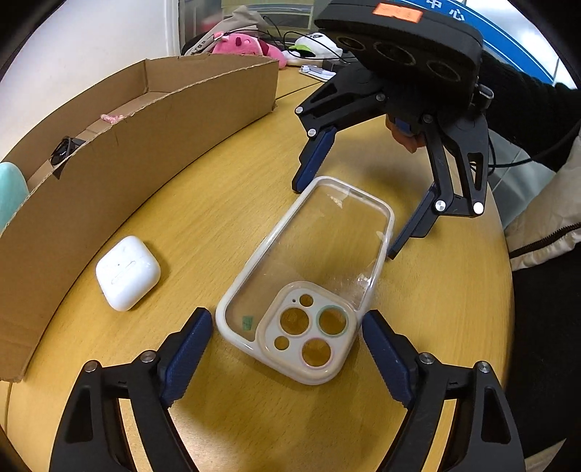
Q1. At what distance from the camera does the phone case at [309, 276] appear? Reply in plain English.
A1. 14.4 cm from the camera.

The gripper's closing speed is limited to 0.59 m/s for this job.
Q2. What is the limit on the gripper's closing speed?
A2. The gripper's closing speed is limited to 0.59 m/s.

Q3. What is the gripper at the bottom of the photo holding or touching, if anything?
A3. It seems to be touching the phone case.

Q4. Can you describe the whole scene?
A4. A clear phone case with a pale rim lies on a wooden tabletop, with a small white rounded case nearby and an open cardboard box to the left. Dark gripper fingers reach in from the bottom edge, and another black robotic gripper is at the upper right. A pink object, cables and other items are in the background.

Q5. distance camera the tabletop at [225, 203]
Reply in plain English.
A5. That's 17.1 cm.

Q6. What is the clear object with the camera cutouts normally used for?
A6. It is normally used to protect a phone from scratches and knocks.

